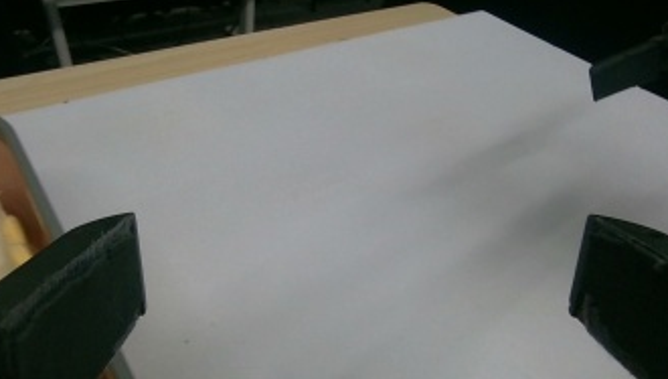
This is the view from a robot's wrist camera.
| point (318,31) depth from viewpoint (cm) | 59 |
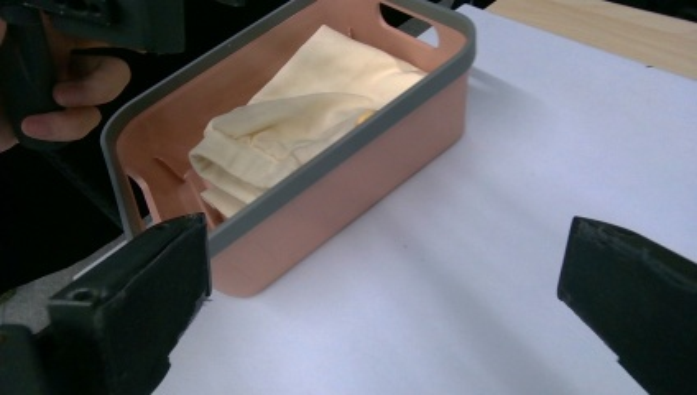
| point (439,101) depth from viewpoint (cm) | 25 |
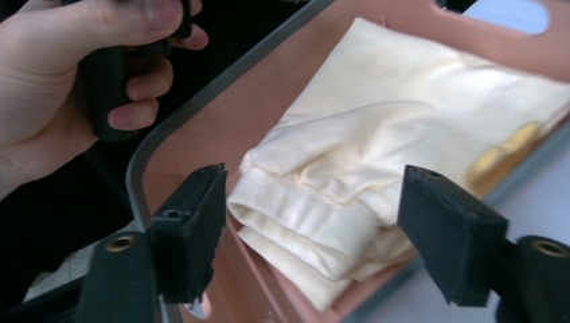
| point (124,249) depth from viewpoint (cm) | 7 |
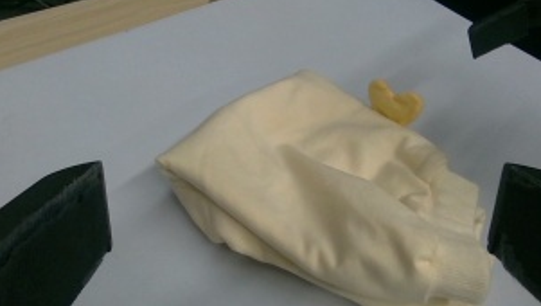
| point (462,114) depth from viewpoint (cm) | 39 |
